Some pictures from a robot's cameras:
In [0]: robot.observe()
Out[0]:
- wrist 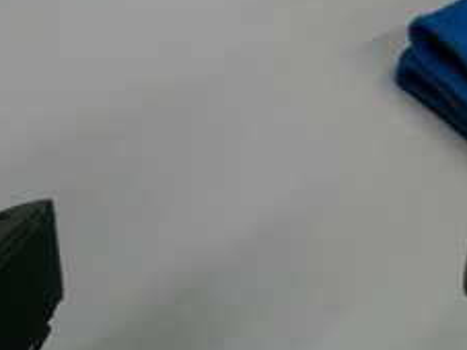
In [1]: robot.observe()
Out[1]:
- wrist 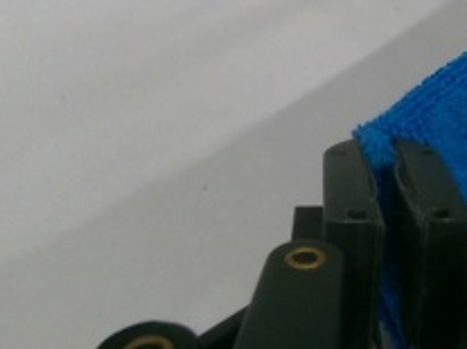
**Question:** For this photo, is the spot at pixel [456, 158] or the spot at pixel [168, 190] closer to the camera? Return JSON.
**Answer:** {"estimate": "spot at pixel [456, 158]"}

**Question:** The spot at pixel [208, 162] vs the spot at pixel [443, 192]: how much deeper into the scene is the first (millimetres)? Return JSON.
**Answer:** {"estimate_mm": 79}

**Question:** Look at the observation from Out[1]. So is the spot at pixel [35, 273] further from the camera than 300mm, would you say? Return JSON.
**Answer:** {"estimate": false}

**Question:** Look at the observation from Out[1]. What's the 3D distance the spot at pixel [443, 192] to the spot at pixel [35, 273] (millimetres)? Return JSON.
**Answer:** {"estimate_mm": 109}

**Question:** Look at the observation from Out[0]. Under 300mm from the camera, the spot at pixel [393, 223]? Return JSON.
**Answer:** {"estimate": true}

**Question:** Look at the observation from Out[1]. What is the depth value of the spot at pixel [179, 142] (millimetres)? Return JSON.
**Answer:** {"estimate_mm": 160}

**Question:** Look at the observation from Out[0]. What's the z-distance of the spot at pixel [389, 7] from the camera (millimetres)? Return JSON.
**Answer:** {"estimate_mm": 258}

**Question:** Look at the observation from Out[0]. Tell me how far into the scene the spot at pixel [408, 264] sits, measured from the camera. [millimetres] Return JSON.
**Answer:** {"estimate_mm": 166}

